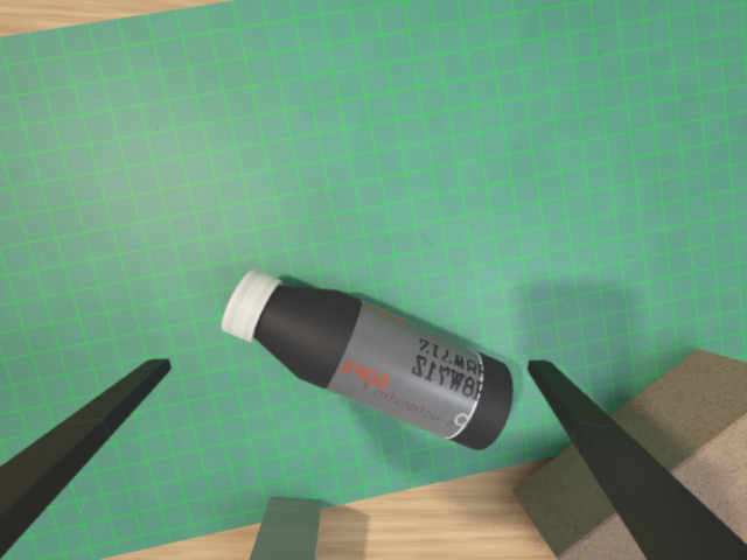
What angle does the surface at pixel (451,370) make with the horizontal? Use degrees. Around 34 degrees.
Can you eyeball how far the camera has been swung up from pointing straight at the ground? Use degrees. Around 6 degrees.
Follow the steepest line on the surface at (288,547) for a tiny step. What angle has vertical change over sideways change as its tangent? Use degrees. Around 90 degrees.
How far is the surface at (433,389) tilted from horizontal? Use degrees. Around 8 degrees.
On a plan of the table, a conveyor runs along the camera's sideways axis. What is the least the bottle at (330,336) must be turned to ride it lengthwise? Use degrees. Around 24 degrees.
